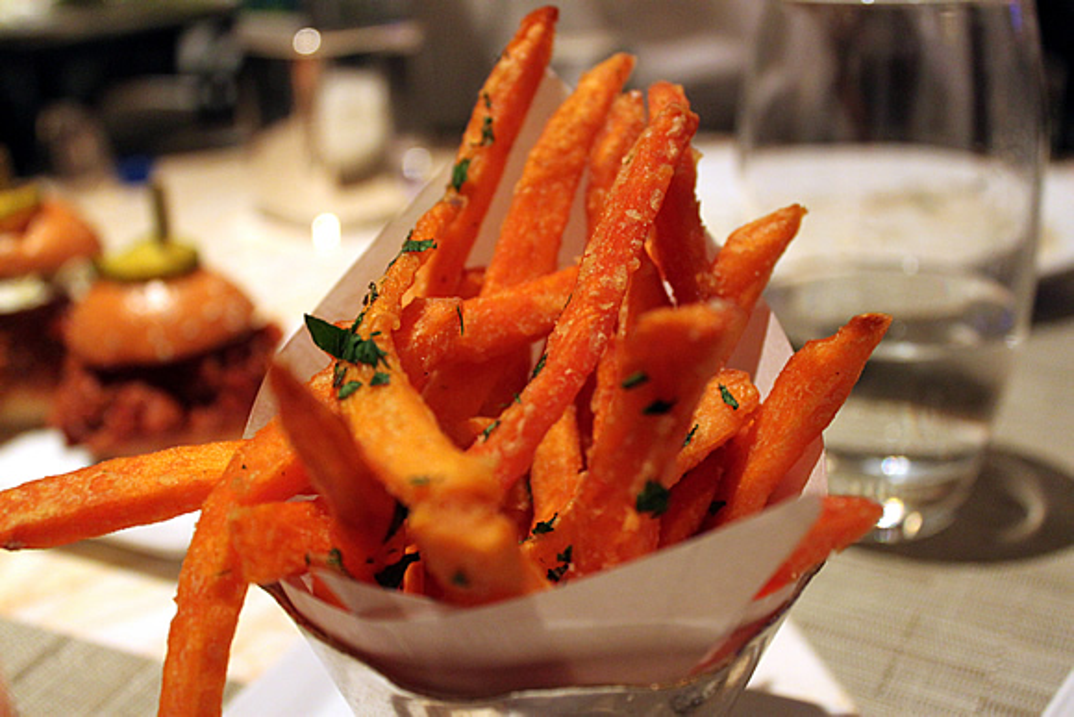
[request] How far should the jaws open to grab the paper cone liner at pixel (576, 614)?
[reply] Looks like 0.089 metres.
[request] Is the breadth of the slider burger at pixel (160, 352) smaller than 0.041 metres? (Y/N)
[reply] N.
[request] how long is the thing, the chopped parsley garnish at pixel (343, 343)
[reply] 0.016 metres end to end.
